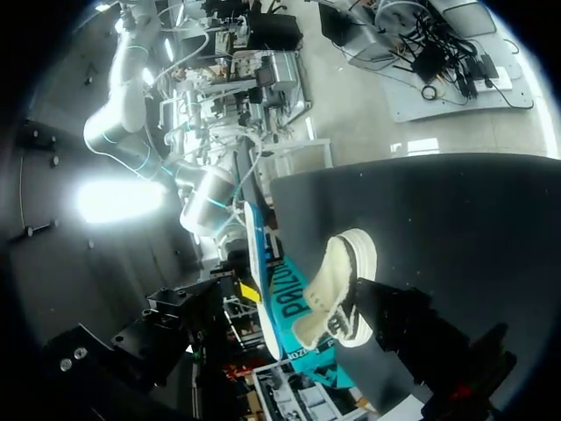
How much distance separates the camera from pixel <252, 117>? 2.63 meters
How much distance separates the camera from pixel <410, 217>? 0.18 meters
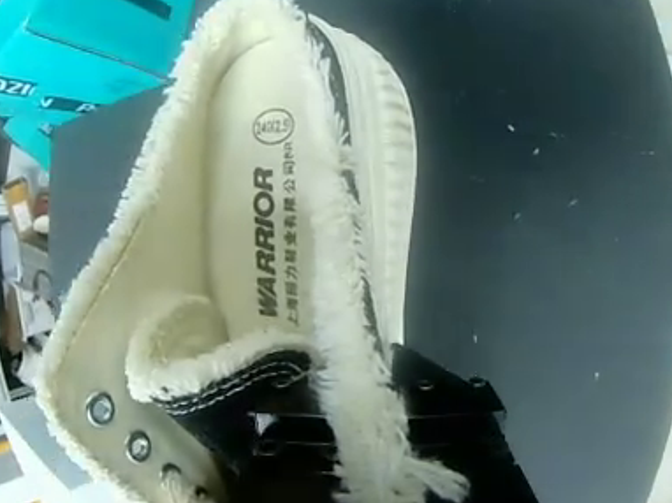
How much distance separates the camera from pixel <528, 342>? 0.19 meters
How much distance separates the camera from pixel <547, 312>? 0.18 meters
